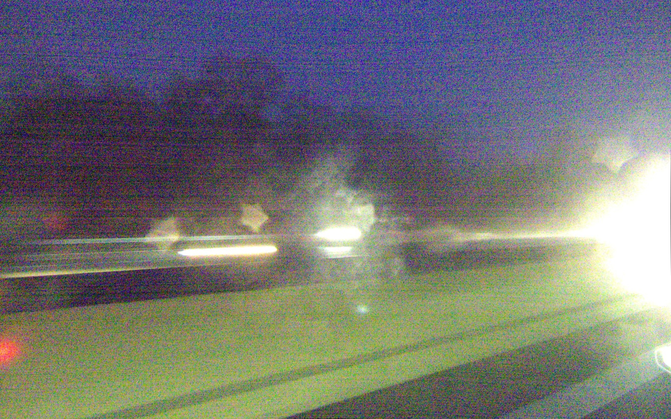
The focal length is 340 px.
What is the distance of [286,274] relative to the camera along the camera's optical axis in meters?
5.02

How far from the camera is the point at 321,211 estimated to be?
130 ft

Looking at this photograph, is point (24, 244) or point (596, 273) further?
point (24, 244)

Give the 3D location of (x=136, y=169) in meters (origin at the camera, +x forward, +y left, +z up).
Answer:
(34.24, 20.10, 4.07)

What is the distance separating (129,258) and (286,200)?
24.3m

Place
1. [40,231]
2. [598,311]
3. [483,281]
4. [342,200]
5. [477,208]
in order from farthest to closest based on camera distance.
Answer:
[477,208]
[342,200]
[40,231]
[598,311]
[483,281]

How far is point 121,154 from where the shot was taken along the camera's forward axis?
32.6m

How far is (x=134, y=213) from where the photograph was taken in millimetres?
29642

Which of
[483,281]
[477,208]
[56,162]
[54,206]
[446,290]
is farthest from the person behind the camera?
[477,208]

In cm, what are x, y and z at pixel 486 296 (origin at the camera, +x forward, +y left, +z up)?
(386, -167, -92)

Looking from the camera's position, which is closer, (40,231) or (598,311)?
(598,311)

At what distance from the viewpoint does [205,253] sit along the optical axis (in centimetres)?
1705

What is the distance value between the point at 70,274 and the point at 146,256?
13145 millimetres

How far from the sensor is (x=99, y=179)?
32.9 m

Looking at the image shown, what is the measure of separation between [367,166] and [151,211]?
53.3 metres

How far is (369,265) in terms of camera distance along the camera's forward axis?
19.1 feet

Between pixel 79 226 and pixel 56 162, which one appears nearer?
pixel 79 226

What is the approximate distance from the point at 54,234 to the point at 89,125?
425 inches

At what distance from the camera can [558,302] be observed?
15.0 feet

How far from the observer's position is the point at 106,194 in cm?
3043

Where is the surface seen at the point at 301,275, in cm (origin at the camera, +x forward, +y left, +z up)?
(513, 55, -91)

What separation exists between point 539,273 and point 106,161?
38240mm

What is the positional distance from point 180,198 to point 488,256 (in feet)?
104
